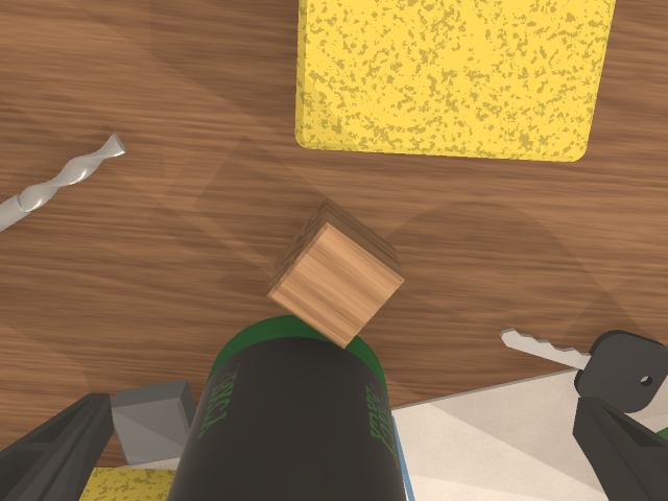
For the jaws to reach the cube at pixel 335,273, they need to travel 0.002 m to the left, 0.014 m up and 0.044 m forward.
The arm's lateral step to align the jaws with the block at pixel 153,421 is 0.060 m to the left.
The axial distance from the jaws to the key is 0.067 m.
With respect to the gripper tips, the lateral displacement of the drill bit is 0.084 m to the left.
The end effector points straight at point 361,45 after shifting 0.004 m to the right and 0.072 m up.
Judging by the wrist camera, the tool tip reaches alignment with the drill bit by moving up.
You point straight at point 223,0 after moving 0.032 m to the left and 0.083 m up.
